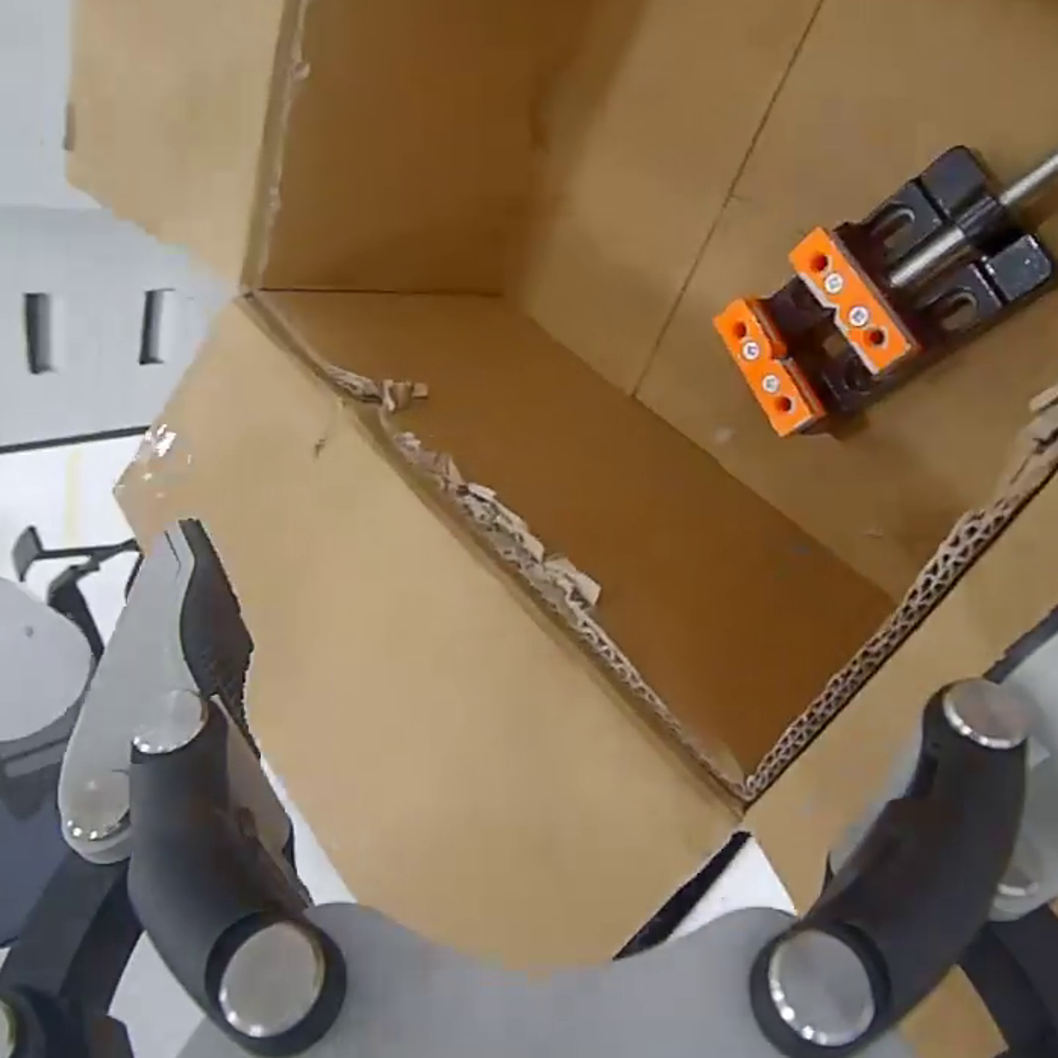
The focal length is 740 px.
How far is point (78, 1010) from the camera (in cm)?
7.1
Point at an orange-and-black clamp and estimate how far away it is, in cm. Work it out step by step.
Pixel: (888, 288)
Edge pixels: (920, 174), (1010, 311)
Size in pixels = sqrt((1010 - 920)^2 + (311 - 174)^2) = 164 px
Real size ≈ 6.1 cm
Distance from the camera = focal length * real size / size in pixels = 740 * 6.1 / 164 = 27.5 cm
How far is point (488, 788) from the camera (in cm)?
23.1
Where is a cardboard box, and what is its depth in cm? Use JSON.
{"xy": [497, 34], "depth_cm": 34.6}
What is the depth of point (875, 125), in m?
0.29
